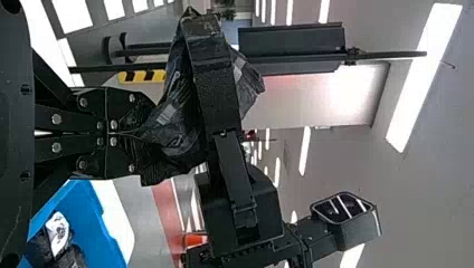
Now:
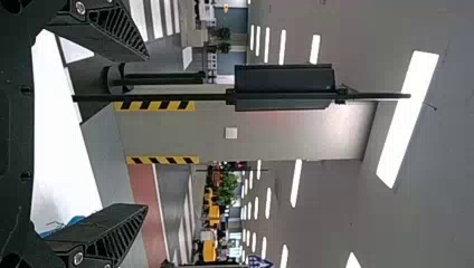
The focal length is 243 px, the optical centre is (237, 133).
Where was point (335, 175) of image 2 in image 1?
[345, 142]
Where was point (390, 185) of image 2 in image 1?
[400, 151]
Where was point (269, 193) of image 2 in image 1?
[278, 163]
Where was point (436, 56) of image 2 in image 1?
[459, 7]
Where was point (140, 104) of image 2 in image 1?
[144, 75]
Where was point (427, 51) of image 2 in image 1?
[449, 3]
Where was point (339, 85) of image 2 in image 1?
[349, 46]
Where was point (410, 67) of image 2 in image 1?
[428, 22]
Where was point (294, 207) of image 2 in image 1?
[303, 175]
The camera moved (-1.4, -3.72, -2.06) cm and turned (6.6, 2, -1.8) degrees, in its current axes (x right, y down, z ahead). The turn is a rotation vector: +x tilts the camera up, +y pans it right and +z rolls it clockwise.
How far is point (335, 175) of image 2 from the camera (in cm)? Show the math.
Match in image 1: (345, 142)
Lens distortion: small
With the camera's turn undone = (345, 142) rotated by (-6.6, -2, 1.8) degrees = (335, 173)
Shift in y = 173 - 175 = -2 px, too small to triangulate
Depth by eye ≈ 341.2 cm
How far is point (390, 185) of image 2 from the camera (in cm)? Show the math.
Match in image 1: (400, 151)
Lens distortion: small
With the camera's turn undone = (400, 151) rotated by (-6.6, -2, 1.8) degrees = (389, 184)
Shift in x = 389 - 390 = -1 px, too small to triangulate
Depth by eye ≈ 227.7 cm
